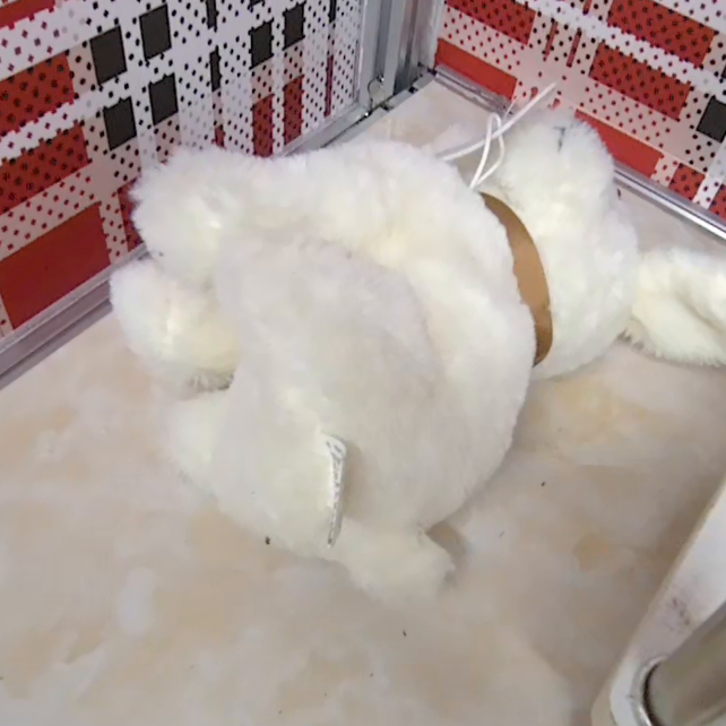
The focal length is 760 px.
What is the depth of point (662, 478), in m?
0.36
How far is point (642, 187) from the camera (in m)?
0.53
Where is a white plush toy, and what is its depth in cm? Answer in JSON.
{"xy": [355, 296], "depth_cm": 23.7}
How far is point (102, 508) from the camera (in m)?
0.31
